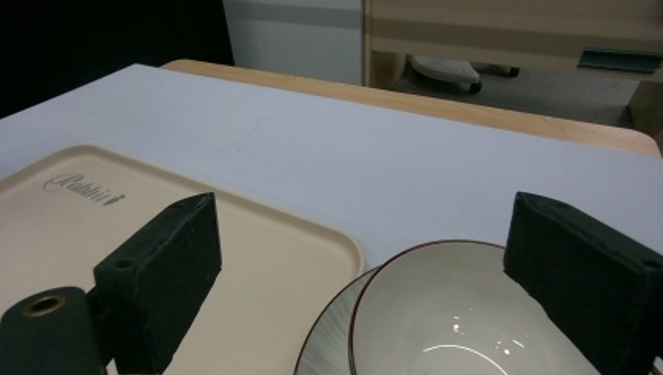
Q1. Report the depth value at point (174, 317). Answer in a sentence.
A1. It's about 2.8 inches away.

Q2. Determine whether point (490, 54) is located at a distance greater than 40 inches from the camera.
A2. yes

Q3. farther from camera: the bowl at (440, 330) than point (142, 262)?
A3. yes

